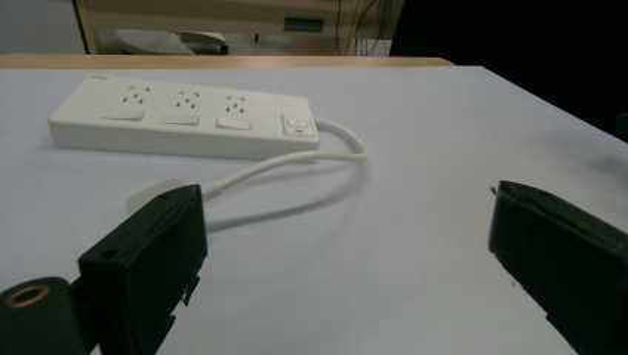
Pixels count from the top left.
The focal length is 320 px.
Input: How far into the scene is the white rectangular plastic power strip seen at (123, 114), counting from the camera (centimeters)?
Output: 26.1
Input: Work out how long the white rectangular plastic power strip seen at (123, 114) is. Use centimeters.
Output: 21.1
